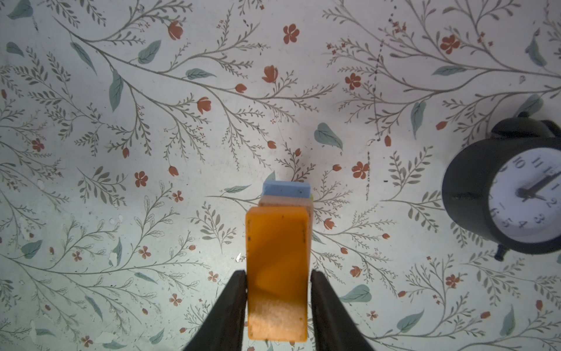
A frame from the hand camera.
If this photo were mirrored side-to-side, on which side of centre would the round black clock be: right or left?
Left
If the yellow block at <277, 234> and the round black clock swapped places, would the yellow block at <277, 234> look bigger to the camera afterward?
No
If motion from the yellow block at <277, 234>'s position to the round black clock's position continued one more equal step, would it end up to the left or right of the round black clock?
Right
